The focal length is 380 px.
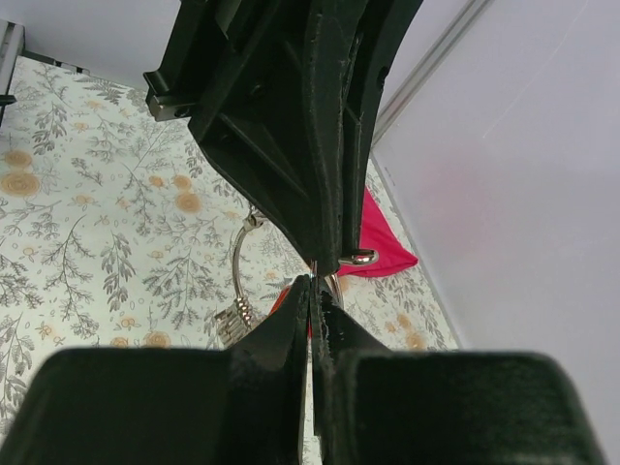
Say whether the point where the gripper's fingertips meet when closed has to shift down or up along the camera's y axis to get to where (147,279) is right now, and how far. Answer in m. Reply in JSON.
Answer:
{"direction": "down", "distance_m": 0.033}

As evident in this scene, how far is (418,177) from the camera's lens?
2.774 feet

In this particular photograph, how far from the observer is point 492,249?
0.685 metres

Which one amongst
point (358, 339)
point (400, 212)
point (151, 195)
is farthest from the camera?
point (400, 212)

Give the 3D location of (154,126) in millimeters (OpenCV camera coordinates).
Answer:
(-261, -181, 619)

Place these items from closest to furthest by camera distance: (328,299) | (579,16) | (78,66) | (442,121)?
(328,299) → (579,16) → (78,66) → (442,121)

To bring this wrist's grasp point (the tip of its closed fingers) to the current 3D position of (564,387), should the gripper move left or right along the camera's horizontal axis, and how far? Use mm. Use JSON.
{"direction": "right", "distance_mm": 22}

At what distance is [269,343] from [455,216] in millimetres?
738

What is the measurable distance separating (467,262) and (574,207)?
205mm

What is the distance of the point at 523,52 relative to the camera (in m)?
0.669

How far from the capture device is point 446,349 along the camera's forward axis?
66.8 centimetres

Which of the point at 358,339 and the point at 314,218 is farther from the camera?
the point at 314,218

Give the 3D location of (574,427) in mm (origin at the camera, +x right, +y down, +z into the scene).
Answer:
(21, 15, 30)

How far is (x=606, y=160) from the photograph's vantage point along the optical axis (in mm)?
550

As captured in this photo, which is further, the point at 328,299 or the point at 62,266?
the point at 62,266

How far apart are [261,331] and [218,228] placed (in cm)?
49.2

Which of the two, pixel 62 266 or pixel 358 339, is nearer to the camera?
pixel 358 339

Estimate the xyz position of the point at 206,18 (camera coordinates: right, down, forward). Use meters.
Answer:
(-0.035, -0.072, 0.125)

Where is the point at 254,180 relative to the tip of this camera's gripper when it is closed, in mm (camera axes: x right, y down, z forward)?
(-25, -43, 16)

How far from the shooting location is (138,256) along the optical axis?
471mm

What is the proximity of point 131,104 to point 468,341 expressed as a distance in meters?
0.727

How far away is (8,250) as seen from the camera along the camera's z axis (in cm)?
39.9

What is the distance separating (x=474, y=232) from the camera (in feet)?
2.364

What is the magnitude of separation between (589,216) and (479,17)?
455mm

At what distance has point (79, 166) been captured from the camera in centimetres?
50.4

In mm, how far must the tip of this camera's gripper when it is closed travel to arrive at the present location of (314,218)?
27

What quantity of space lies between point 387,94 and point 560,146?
1.337 ft
